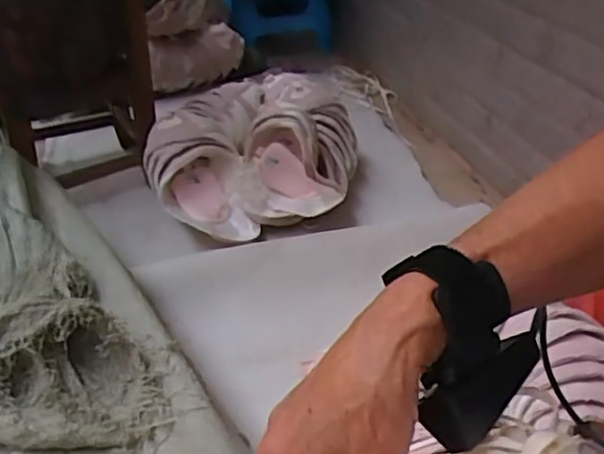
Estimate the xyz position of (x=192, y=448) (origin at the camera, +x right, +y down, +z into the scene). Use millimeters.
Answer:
(-98, 198, 568)

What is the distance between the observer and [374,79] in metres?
1.819

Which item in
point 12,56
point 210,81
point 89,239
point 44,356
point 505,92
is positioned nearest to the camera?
point 44,356

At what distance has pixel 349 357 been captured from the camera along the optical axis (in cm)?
28.8

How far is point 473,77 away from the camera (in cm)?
122.0

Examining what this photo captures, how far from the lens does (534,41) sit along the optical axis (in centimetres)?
98.4

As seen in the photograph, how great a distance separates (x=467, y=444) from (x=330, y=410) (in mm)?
77

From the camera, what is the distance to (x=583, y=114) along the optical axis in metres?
0.930

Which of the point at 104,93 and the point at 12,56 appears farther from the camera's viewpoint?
the point at 104,93

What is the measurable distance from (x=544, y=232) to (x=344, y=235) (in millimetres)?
783

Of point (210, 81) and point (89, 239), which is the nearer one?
point (89, 239)

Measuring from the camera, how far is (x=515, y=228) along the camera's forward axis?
30.2cm

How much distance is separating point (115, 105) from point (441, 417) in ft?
4.149

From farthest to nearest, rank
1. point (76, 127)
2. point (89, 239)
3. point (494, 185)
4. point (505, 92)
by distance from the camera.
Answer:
point (76, 127)
point (494, 185)
point (505, 92)
point (89, 239)

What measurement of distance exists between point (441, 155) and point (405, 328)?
113.1 cm

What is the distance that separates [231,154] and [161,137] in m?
0.137

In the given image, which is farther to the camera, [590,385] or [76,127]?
[76,127]

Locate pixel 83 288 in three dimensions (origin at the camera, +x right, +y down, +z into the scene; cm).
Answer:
(-25.9, 7.2, 74.9)

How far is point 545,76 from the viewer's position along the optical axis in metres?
0.971

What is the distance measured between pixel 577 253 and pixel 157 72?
5.281 feet

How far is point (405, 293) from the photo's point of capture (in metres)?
0.290

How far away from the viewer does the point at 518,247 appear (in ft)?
0.980

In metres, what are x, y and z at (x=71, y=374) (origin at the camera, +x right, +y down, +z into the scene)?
(-0.235, 0.150, 0.646)
